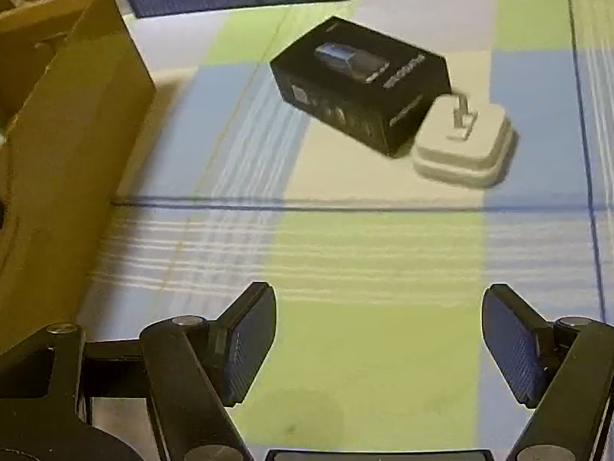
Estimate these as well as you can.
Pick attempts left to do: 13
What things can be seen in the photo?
There is a black box, a small white rounded-square object, part of a brown cardboard box, the edge of a dark blue object, a checked cloth and the gripper's black fingers.
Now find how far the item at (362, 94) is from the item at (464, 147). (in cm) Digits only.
8.6
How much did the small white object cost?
The photo doesn't show what the white object cost, so I can't tell.
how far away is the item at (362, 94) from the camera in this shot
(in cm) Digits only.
41.4
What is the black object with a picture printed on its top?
A small product box
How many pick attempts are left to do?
There are 13 pick attempts left to do.
